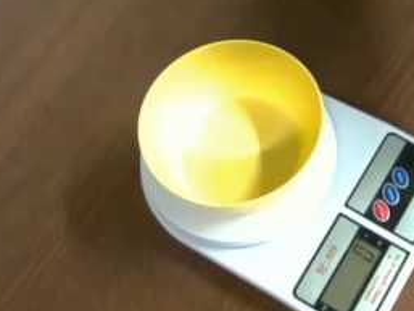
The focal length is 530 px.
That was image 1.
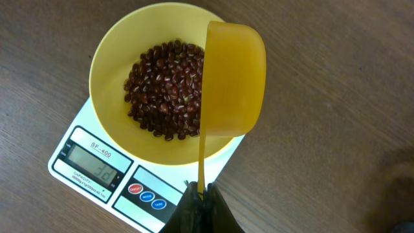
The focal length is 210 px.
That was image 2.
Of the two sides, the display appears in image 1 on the right.
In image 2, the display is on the left.
